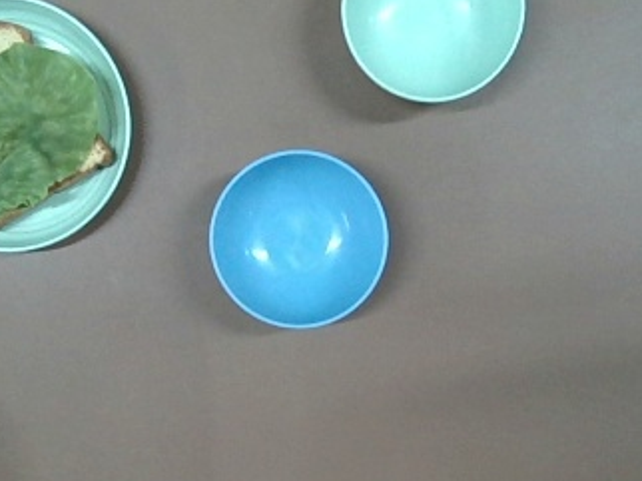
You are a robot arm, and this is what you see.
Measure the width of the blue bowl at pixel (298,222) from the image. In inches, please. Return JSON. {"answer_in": 5.4}
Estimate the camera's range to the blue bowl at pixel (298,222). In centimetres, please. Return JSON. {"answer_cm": 62.7}
